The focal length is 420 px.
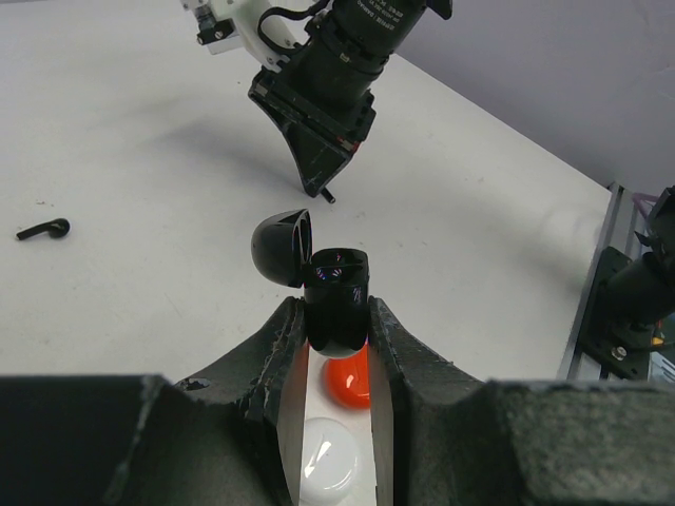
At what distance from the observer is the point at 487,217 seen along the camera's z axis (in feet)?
1.612

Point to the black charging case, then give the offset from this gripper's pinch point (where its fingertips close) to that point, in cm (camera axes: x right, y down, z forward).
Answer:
[340, 290], offset (0.1, -0.8, -2.8)

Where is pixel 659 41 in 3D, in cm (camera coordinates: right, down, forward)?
(44.1, -29.5, 56.2)

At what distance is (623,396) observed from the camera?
3.3cm

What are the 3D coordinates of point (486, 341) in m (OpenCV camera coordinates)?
(0.133, 0.075, 0.369)

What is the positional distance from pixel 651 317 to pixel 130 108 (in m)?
0.576

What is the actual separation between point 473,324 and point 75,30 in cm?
54.5

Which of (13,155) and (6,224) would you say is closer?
(6,224)

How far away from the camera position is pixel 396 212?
1.454 ft

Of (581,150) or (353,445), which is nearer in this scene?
(353,445)

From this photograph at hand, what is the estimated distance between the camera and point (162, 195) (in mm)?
358

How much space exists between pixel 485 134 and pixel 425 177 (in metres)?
0.197

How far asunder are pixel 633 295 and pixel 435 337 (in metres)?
0.233

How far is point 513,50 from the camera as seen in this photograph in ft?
2.154

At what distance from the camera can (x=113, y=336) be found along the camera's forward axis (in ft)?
0.888

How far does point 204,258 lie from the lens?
0.331m

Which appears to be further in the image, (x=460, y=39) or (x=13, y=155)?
(x=460, y=39)

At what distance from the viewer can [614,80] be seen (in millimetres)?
609
